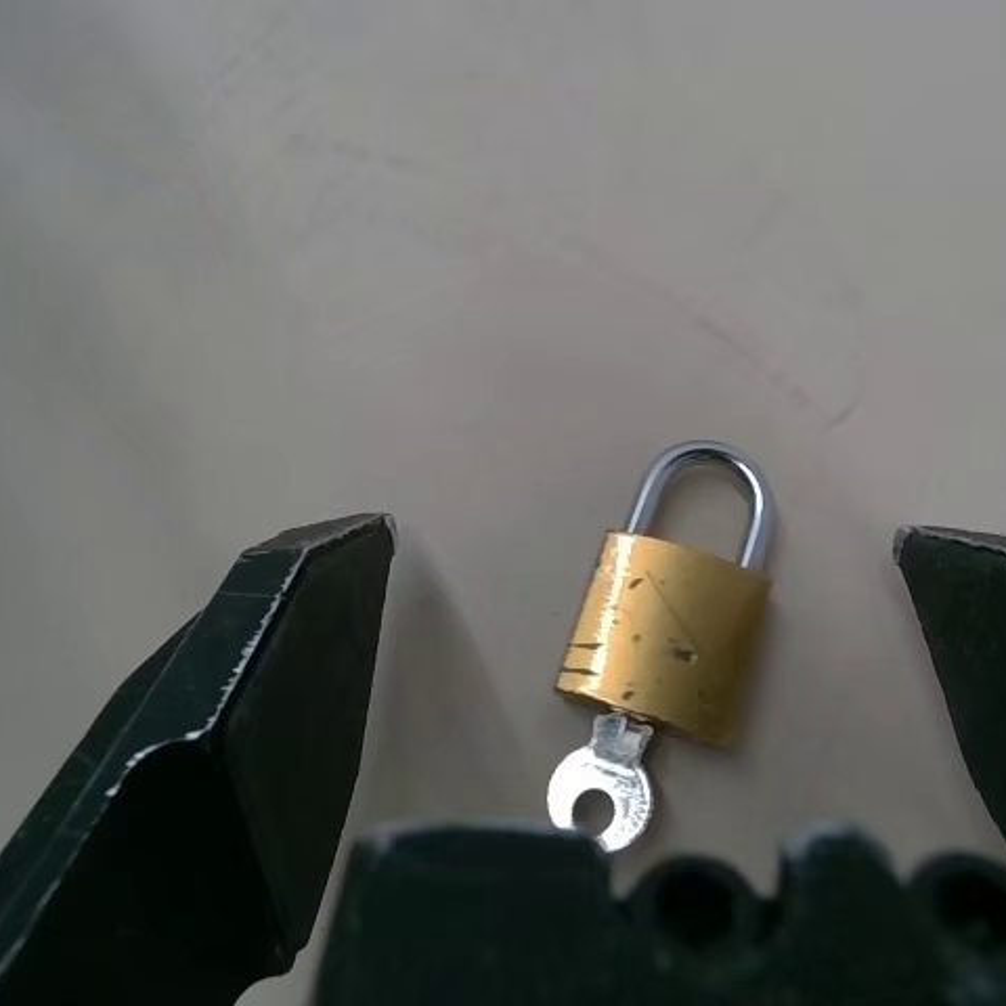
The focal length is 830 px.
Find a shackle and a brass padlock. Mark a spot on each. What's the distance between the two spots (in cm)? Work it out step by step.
Shackle: pixel (696, 451), depth ≈ 11.8 cm
Brass padlock: pixel (673, 613), depth ≈ 10.3 cm
Offset in the image plane ≈ 2.1 cm
Depth offset = 11.8 - 10.3 = 1.5 cm
Straight-line distance = √(offset in the image plane² + depth offset²) = √(2.1² + 1.5²) = 2.6 cm
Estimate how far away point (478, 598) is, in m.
0.114
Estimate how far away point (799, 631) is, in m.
0.112
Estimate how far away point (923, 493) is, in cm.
11.9
